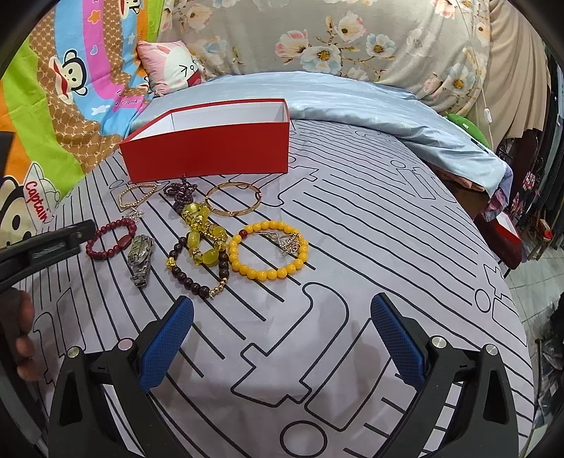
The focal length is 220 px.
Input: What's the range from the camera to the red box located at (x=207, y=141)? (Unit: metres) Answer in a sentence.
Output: The red box located at (x=207, y=141) is at a depth of 0.223m.
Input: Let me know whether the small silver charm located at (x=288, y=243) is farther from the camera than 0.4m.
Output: no
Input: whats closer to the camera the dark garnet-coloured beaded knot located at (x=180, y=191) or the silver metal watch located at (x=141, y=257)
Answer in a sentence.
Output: Of the dark garnet-coloured beaded knot located at (x=180, y=191) and the silver metal watch located at (x=141, y=257), nearest the camera position is the silver metal watch.
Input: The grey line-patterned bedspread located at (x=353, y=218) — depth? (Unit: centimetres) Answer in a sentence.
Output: In camera coordinates, the grey line-patterned bedspread located at (x=353, y=218) has a depth of 20.4cm.
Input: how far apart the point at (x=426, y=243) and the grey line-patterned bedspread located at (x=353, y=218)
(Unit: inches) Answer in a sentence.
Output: distance from the point at (x=426, y=243) to the grey line-patterned bedspread located at (x=353, y=218) is roughly 3.1in
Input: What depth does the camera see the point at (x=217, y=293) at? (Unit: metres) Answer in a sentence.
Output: The distance between the lens and the point at (x=217, y=293) is 0.147m.
